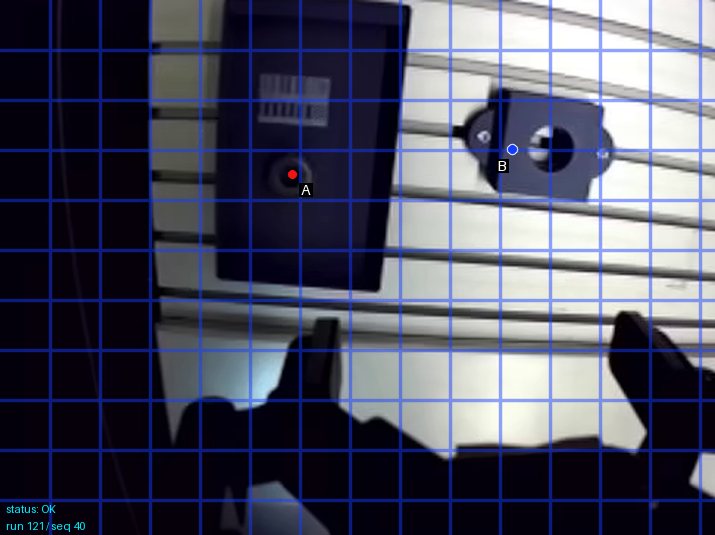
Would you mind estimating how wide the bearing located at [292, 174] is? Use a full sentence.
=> The width across the bearing located at [292, 174] works out to 0.032 m.
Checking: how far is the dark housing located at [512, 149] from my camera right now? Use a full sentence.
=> In camera coordinates, the dark housing located at [512, 149] has a depth of 0.390 m.
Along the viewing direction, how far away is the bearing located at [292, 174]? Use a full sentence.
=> The bearing located at [292, 174] lies at roughly 0.408 m from the camera.
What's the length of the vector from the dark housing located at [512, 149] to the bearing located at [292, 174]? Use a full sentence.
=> The actual distance between the dark housing located at [512, 149] and the bearing located at [292, 174] is close to 0.161 m.
